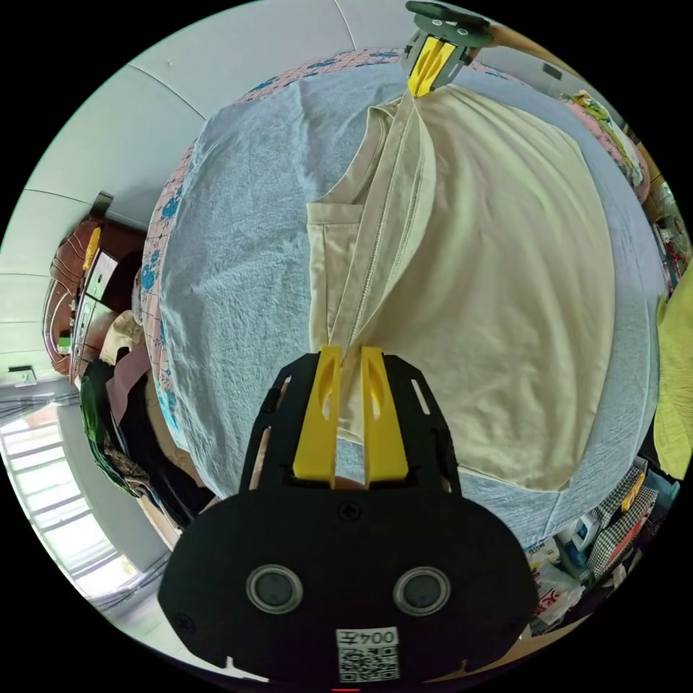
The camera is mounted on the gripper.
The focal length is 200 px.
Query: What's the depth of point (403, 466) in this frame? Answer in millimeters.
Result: 62mm
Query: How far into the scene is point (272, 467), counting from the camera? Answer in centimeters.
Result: 6.0cm
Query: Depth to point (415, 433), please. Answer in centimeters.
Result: 7.3cm
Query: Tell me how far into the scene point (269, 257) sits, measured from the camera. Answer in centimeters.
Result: 19.9cm
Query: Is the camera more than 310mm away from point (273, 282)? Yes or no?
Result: no
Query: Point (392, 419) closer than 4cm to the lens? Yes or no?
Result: no
